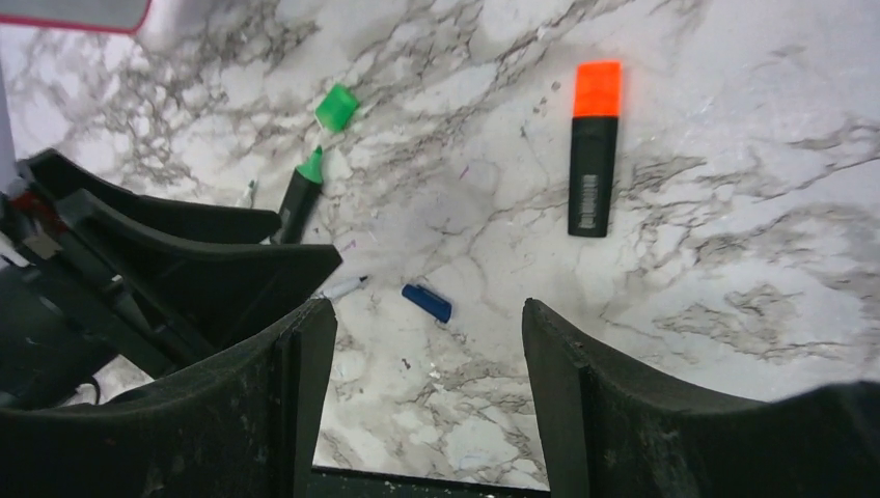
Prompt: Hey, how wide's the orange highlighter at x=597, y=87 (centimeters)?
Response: 2.6cm

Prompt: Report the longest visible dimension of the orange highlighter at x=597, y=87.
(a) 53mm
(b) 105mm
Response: b

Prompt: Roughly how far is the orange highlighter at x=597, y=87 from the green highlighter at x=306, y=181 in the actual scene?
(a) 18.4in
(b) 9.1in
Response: b

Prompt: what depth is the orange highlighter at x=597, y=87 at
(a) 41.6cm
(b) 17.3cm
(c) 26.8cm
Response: c

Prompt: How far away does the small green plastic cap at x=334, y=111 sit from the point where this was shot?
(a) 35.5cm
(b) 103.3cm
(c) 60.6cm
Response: a

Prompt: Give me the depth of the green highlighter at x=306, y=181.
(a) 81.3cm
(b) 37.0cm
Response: b

